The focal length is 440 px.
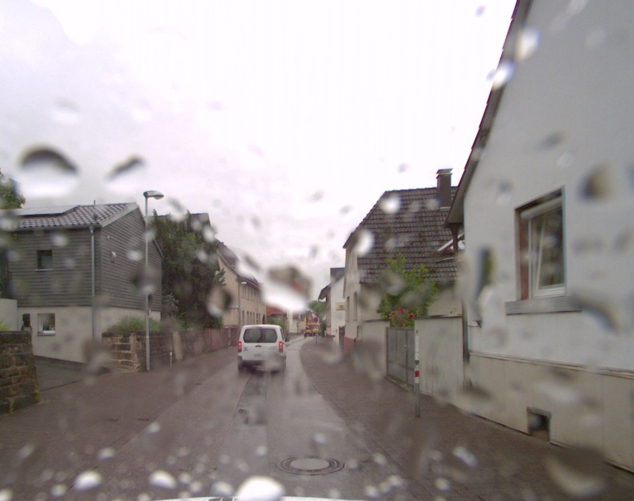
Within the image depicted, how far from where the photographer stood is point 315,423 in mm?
7135

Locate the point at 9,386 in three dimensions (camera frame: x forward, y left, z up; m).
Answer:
(6.81, 5.49, -2.32)

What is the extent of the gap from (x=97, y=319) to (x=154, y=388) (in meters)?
5.65

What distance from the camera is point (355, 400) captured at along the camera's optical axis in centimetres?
948

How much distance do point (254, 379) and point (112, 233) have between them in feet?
25.0

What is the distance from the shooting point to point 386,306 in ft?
59.4

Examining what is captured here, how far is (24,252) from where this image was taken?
1448 centimetres

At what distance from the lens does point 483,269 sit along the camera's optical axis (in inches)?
299

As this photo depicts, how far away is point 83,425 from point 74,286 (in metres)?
10.1

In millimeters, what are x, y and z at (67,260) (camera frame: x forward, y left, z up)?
(14771, 9020, -268)

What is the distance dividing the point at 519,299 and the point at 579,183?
1640mm

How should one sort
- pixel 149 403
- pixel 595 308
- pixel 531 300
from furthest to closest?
pixel 149 403 → pixel 531 300 → pixel 595 308

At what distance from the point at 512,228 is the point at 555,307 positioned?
1426 mm

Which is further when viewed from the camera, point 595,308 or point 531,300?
point 531,300

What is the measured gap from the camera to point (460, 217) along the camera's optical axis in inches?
343

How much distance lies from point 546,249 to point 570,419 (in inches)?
94.7

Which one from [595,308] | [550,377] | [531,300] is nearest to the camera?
[595,308]

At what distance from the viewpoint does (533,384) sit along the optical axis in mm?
6100

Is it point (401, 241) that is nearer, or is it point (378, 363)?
point (378, 363)

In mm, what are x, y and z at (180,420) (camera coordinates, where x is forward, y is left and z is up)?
(6989, 2351, -2859)

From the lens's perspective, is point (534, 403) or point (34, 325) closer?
point (534, 403)

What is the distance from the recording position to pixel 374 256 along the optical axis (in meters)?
21.1

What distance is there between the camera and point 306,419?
294 inches
